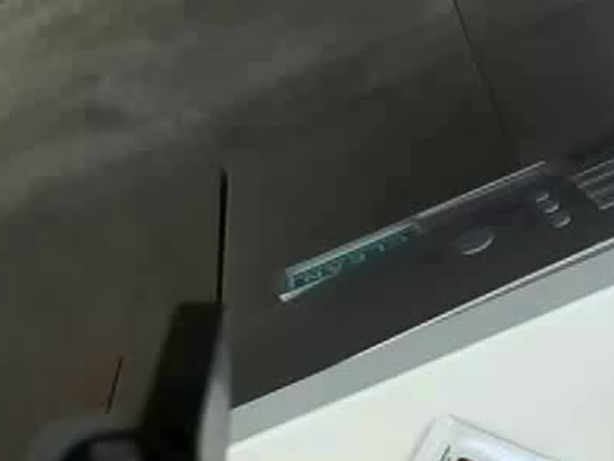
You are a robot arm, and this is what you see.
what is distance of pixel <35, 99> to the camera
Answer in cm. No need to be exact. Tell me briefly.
The camera's distance to pixel <35, 99> comes out to 135 centimetres.
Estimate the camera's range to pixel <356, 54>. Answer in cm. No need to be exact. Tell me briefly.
Pixel <356, 54> appears at a camera distance of 133 centimetres.
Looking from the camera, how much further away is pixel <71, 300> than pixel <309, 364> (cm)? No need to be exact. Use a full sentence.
The depth of pixel <71, 300> exceeds that of pixel <309, 364> by 45 centimetres.
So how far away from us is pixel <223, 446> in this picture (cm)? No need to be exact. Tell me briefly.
The camera is separated from pixel <223, 446> by 15 centimetres.
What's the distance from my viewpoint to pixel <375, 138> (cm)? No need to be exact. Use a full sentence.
In this image, the depth of pixel <375, 138> is roughly 135 centimetres.
